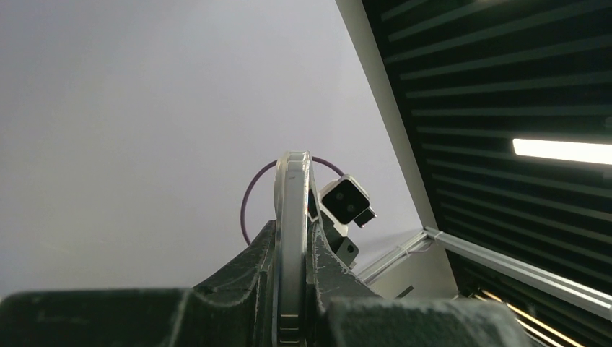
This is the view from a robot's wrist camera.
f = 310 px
- farther one between the spot at column 524, row 191 and the spot at column 474, row 288: The spot at column 474, row 288.
- the spot at column 351, row 235 → the spot at column 474, row 288 length: 297.7 centimeters.
- the spot at column 374, row 61 depth (from camera): 257.2 centimeters.
- the spot at column 320, row 43 range from camera: 78.7 centimeters.
